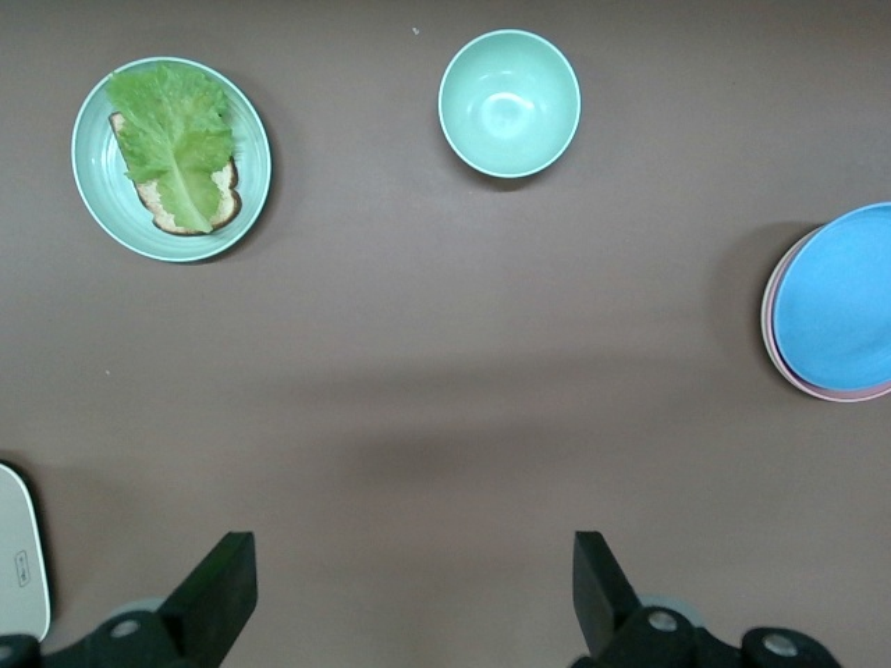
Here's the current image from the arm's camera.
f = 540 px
Query: Any idea how wide the mint bowl near <508, 89> is, in millimetres? Roughly is fine.
Result: 137 mm
